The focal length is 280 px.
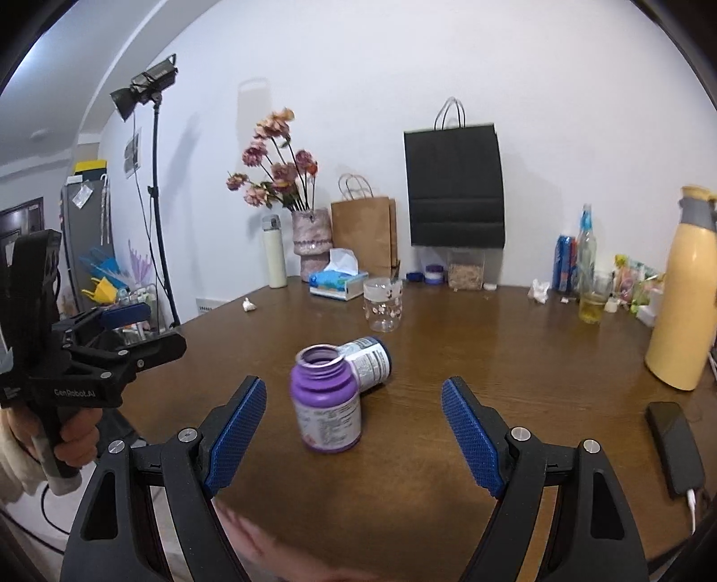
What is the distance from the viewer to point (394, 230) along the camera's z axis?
32.30 inches

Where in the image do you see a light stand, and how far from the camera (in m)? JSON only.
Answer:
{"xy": [155, 168], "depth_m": 0.779}

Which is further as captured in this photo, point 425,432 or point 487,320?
point 487,320

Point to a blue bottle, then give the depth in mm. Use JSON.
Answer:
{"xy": [369, 360], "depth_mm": 315}

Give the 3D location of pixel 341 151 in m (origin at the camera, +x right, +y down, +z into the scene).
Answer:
(-0.044, -0.507, 0.815)

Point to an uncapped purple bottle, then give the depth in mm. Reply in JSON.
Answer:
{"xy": [326, 399], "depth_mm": 223}

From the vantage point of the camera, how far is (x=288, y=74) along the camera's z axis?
776mm

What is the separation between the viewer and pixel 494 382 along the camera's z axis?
0.325 m

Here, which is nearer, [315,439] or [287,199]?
[315,439]

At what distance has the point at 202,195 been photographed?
3.762 ft

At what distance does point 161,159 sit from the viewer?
121.5 cm

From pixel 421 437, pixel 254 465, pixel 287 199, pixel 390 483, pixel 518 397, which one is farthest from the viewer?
pixel 287 199

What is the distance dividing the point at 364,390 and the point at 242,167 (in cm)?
108.3

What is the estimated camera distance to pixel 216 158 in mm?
1041

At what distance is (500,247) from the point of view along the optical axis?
1.972ft

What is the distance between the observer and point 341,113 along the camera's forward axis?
0.765 metres

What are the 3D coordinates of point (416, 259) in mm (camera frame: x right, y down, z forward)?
(196, -138, 846)

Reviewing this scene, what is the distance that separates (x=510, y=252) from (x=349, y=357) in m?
0.653

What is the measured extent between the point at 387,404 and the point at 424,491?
12.9 centimetres

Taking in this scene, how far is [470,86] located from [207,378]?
3.204ft
